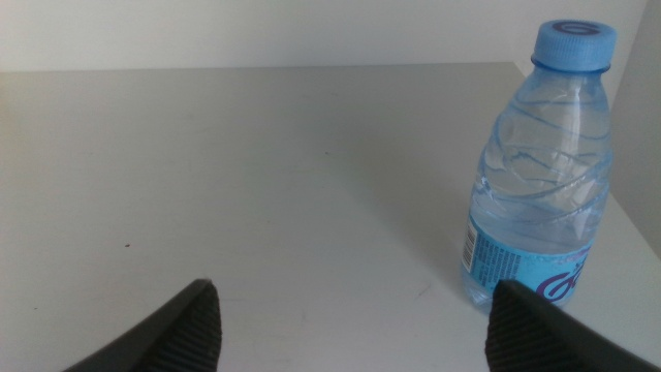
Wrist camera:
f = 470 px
Q: Robot, how far forward along the approach axis is the blue ribbed cap from your fingertips in centimeters? Roughly is fine. Don't use digits.
A: ten centimetres
Q: Advance the TCP 15 centimetres along its approach direction: would it remain short of the bottle?
A: no
Q: Say whether the arm needs to shift left or right to align with the blue ribbed cap.
A: right
